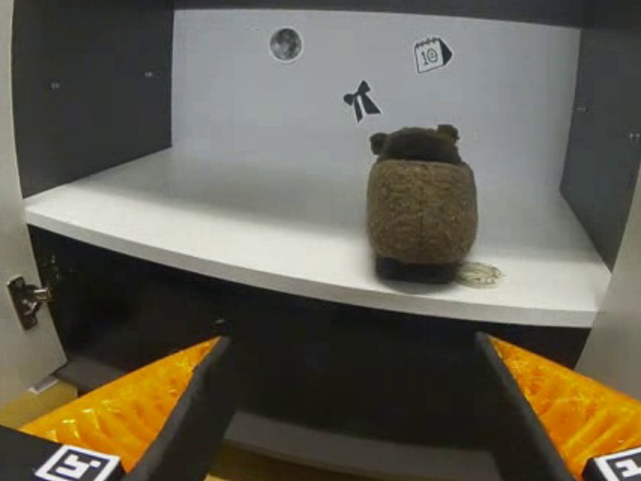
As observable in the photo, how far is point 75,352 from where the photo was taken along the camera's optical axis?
45.9 cm

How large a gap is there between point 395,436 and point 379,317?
19.9 centimetres

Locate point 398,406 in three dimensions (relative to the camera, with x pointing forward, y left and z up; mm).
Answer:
(431, -70, -182)

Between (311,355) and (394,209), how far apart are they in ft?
0.887

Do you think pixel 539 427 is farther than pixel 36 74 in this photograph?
No

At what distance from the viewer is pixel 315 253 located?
1.149 feet

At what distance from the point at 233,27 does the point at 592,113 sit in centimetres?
41.7

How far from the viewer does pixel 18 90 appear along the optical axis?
0.338 meters

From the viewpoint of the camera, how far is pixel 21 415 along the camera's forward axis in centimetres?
48.2

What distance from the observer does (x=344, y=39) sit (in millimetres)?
489

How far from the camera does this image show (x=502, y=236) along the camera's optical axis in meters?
0.381

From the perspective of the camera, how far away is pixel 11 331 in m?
0.373

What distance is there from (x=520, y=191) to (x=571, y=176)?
63 mm

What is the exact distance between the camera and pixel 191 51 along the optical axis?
0.546 metres

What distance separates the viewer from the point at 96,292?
49.9 cm

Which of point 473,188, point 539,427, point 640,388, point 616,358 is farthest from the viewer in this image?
point 473,188

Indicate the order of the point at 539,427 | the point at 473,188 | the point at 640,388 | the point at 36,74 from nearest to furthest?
the point at 539,427
the point at 640,388
the point at 473,188
the point at 36,74

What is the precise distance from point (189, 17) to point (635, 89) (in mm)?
507

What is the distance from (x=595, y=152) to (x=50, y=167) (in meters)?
0.504

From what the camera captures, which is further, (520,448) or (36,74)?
(36,74)

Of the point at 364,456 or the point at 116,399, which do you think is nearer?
the point at 116,399

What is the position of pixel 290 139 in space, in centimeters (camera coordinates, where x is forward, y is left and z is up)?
(56.4, 3.7, 13.6)

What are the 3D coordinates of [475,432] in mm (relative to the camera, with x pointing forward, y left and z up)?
(393, -133, -205)
